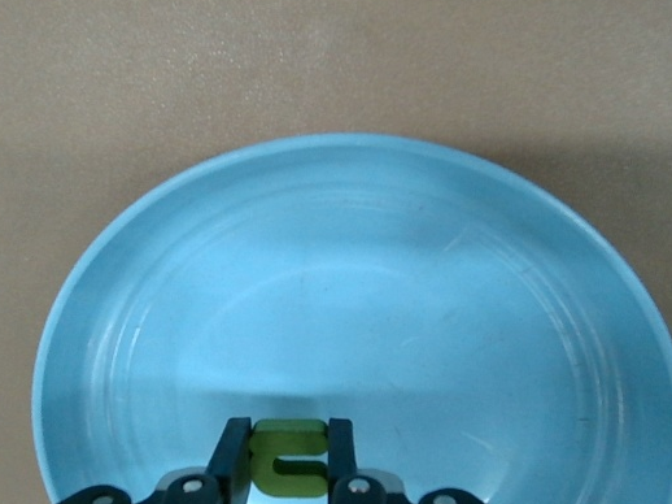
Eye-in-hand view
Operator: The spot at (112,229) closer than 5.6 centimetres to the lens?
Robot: No
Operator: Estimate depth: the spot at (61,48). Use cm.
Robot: 15.4 centimetres
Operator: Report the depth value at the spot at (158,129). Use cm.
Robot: 15.8 centimetres
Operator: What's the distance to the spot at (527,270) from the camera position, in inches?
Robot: 6.0 inches
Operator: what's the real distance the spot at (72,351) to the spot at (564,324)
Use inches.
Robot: 6.1 inches
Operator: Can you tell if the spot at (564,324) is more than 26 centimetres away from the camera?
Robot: No
